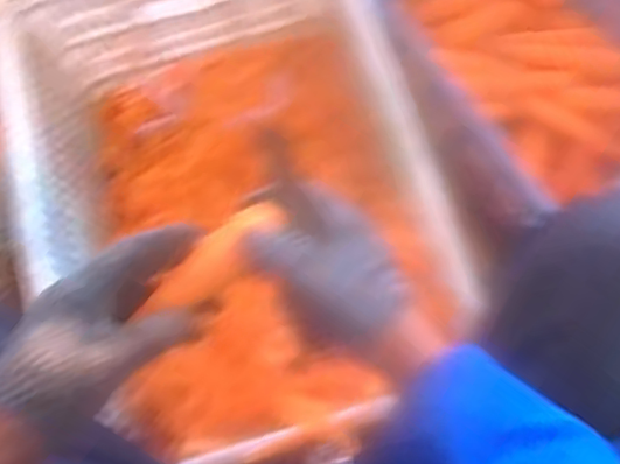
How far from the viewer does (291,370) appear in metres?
0.76

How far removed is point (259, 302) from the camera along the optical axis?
77.3 cm

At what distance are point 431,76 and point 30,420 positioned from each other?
62.2 centimetres

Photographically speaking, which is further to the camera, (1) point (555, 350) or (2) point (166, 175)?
(2) point (166, 175)

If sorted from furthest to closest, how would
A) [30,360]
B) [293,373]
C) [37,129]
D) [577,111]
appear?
[577,111] > [37,129] > [293,373] > [30,360]

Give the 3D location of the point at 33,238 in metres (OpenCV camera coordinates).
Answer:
(-0.287, 0.006, 0.758)

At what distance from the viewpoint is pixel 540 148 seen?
0.92m

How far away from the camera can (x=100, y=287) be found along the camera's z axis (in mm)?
449

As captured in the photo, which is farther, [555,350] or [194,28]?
[194,28]

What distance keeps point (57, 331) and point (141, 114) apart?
0.68 meters

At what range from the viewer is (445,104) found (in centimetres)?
85.2

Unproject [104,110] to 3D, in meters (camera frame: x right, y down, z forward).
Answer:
(-0.296, -0.180, 1.036)

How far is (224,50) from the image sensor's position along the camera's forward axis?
1021mm

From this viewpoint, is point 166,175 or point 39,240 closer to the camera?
point 39,240

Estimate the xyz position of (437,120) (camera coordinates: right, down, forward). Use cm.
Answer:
(16.4, -14.3, 85.6)

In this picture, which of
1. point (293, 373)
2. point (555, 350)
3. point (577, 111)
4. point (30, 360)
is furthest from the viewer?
point (577, 111)

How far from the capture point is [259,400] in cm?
75.3

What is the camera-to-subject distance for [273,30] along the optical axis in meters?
1.00

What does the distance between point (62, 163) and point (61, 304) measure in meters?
0.48

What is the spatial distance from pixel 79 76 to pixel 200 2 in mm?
206

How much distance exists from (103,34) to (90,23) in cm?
2.5

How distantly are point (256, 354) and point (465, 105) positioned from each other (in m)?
0.40

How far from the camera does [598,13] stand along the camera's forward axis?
3.041 feet
